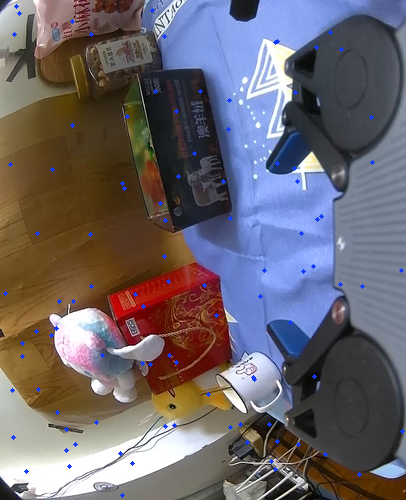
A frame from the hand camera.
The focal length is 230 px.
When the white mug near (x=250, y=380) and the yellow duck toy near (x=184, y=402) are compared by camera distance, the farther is the yellow duck toy.
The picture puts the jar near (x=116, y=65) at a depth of 28 centimeters.
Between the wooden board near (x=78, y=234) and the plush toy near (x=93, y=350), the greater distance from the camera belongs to the wooden board.
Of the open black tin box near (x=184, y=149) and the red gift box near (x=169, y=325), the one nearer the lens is the open black tin box.
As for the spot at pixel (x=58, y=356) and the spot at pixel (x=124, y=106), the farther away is the spot at pixel (x=58, y=356).
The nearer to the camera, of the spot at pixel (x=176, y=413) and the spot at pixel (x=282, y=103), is the spot at pixel (x=282, y=103).
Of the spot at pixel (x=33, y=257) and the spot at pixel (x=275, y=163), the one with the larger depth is the spot at pixel (x=33, y=257).
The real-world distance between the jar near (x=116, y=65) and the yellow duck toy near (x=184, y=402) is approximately 66 centimeters.
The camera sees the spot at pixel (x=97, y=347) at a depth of 30 centimeters.
